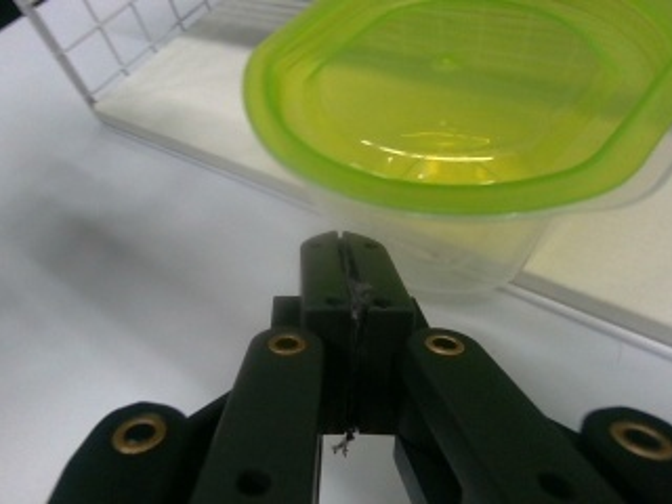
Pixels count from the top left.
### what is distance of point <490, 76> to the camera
approx. 17.0 cm

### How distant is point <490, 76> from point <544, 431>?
approx. 14.6 cm

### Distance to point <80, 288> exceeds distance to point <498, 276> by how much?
approx. 2.9 cm

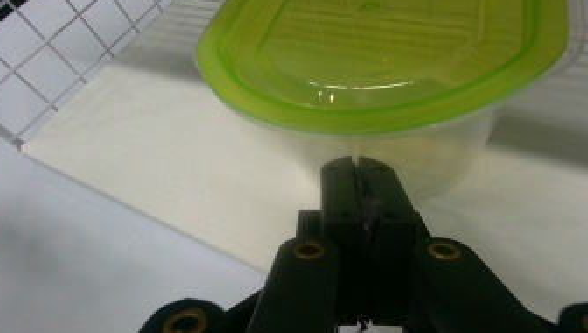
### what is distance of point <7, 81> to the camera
approx. 30.6 cm

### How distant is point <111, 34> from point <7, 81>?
approx. 8.7 cm

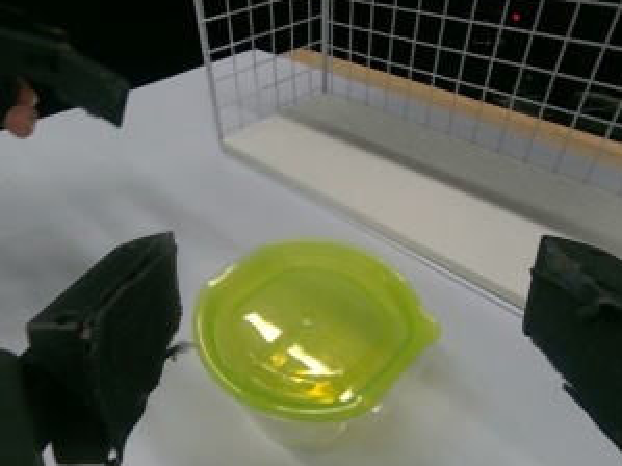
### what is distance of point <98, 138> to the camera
approx. 47.7 cm

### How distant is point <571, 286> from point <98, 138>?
approx. 49.3 cm

